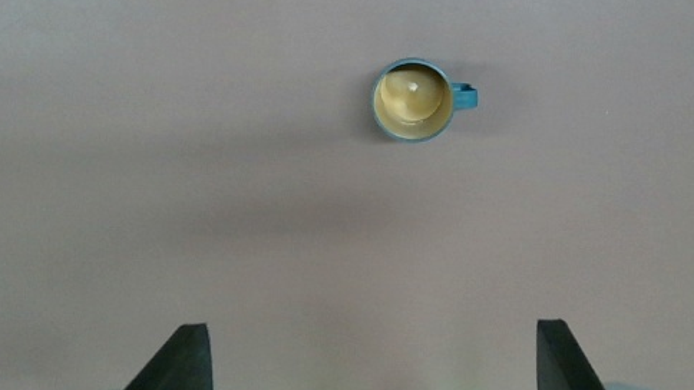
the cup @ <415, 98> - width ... 10 centimetres.
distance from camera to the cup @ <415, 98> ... 63 centimetres.
